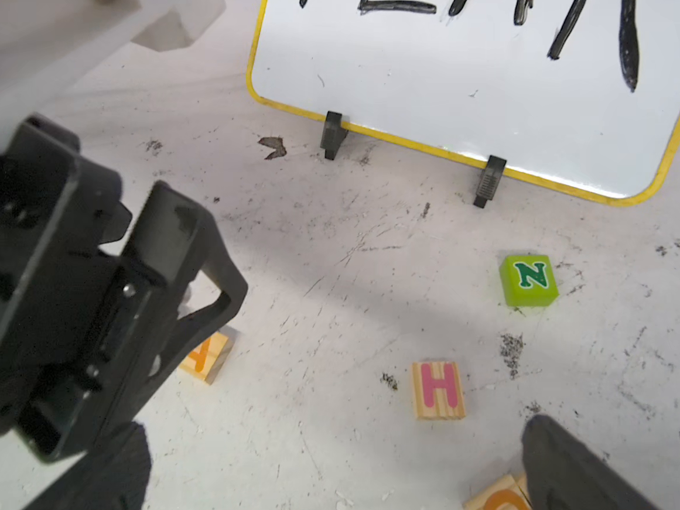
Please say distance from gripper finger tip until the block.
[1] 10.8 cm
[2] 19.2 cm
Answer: [2]
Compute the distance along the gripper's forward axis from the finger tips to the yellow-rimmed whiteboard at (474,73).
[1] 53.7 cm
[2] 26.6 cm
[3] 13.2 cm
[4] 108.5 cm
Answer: [2]
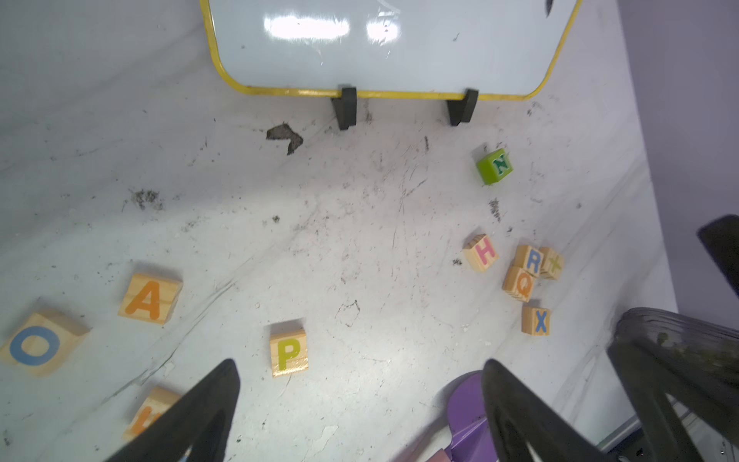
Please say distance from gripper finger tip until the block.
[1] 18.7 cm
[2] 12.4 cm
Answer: [1]
